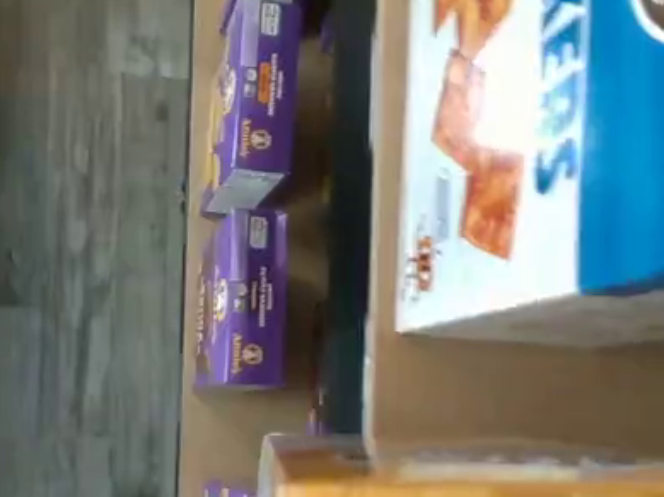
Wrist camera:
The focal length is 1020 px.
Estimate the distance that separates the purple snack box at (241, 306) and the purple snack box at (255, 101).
about 16.3 cm
